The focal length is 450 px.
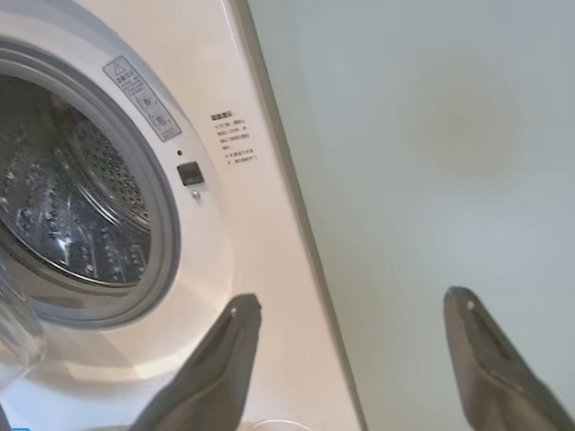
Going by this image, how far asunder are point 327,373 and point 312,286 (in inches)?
5.03

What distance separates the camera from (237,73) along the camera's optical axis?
39.3 cm

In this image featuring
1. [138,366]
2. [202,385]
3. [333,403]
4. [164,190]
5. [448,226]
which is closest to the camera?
[202,385]

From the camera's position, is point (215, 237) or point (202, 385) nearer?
point (202, 385)

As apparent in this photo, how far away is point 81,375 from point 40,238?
199 millimetres

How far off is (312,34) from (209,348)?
32.8cm

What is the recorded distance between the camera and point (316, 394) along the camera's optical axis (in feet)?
1.792

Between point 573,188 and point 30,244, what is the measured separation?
68.0 centimetres

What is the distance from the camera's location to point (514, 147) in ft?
1.195

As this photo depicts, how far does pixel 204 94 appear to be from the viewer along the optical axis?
16.09 inches

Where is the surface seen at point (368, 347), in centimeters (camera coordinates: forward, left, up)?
(49.4, -9.1, -15.0)

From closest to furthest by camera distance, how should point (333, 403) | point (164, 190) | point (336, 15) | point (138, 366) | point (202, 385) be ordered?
1. point (202, 385)
2. point (336, 15)
3. point (164, 190)
4. point (333, 403)
5. point (138, 366)

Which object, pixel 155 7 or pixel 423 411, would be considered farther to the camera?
pixel 423 411

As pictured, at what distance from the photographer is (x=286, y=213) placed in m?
0.442

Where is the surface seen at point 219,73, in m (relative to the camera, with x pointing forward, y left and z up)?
(0.397, 0.056, 0.119)

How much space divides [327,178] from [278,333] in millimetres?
202

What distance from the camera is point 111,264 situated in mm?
646

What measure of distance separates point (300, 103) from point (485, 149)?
164 millimetres

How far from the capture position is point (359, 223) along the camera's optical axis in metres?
0.429

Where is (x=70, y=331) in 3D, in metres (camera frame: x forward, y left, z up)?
(0.622, 0.283, -0.154)

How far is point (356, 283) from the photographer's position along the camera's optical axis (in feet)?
1.510

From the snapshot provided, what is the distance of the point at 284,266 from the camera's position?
47.1 centimetres

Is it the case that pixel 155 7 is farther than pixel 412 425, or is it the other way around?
pixel 412 425
